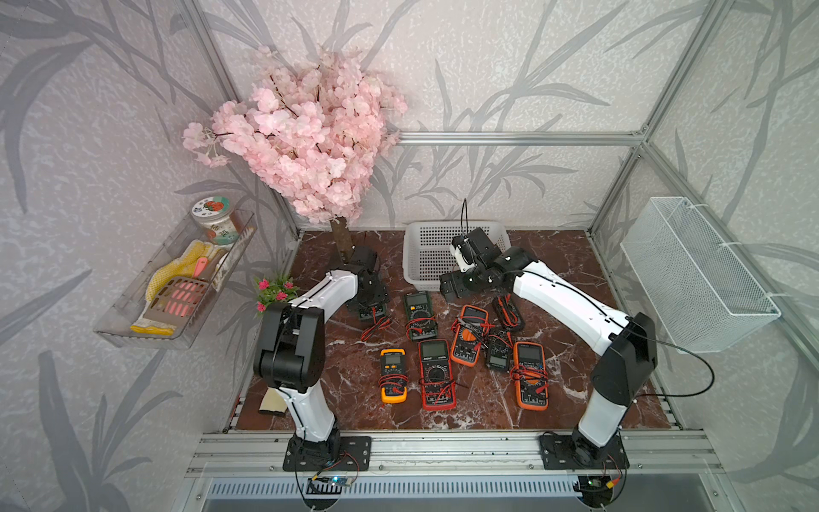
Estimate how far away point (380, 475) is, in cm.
72.7
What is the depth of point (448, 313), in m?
1.002
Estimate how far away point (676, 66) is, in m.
0.821
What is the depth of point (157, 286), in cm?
62.4
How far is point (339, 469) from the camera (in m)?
0.721
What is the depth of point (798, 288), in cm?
58.3
